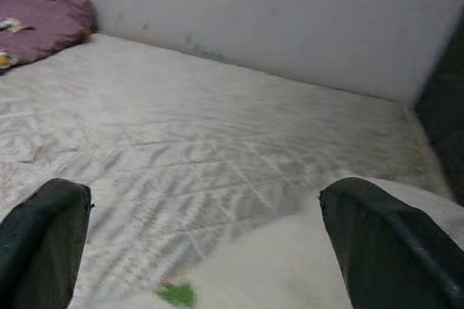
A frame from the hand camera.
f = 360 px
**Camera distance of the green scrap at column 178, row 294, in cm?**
Approx. 37.0 centimetres

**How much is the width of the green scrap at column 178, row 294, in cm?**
Approx. 3.8 centimetres

